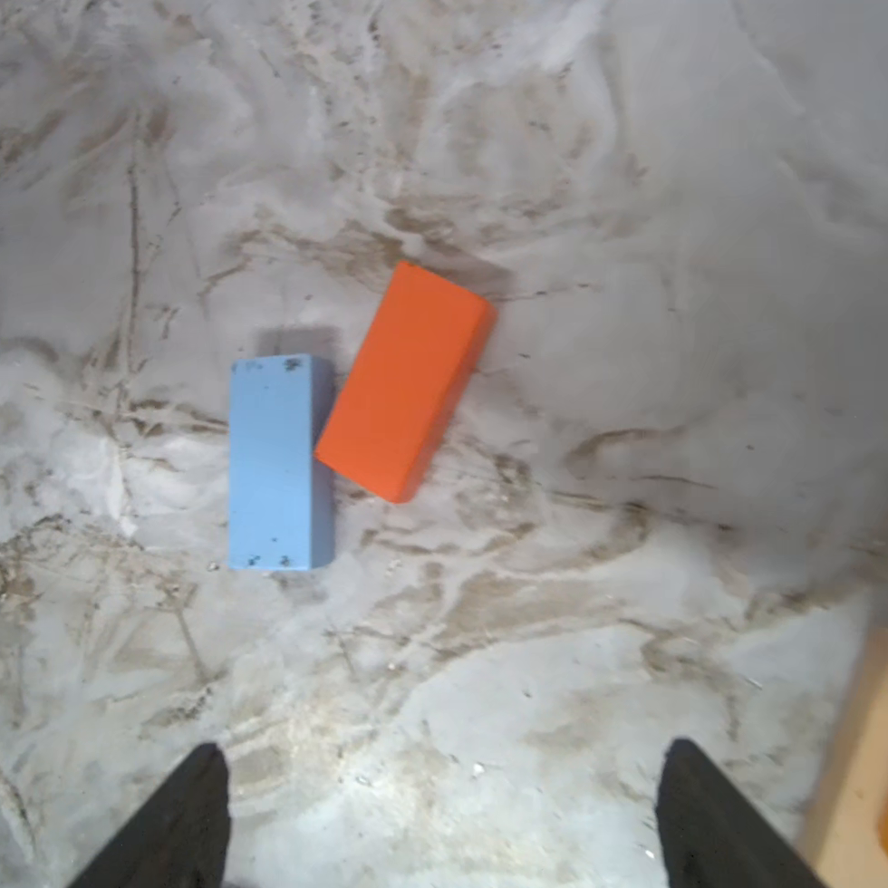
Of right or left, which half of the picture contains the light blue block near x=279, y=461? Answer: left
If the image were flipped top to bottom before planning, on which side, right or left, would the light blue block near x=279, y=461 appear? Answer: left
